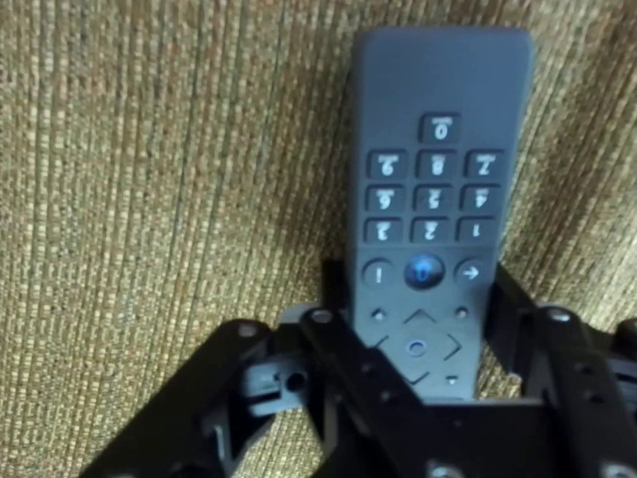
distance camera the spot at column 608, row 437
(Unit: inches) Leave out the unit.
3.0
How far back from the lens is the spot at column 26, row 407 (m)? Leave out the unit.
0.169
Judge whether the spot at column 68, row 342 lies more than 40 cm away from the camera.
No
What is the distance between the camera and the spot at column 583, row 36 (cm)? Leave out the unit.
13.8
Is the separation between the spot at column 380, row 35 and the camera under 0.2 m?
Yes
